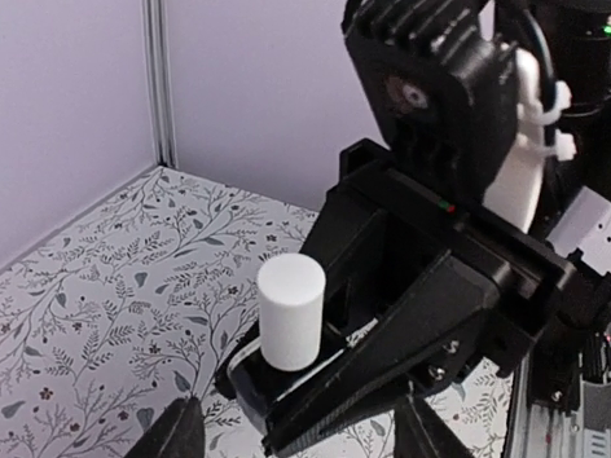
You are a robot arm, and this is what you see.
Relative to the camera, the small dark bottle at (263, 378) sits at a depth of 12 cm.
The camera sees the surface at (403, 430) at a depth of 9 cm.
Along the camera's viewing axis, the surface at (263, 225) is 71 cm out.
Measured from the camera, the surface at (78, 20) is 59 cm away.
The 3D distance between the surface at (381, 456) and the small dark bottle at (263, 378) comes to 35 cm.
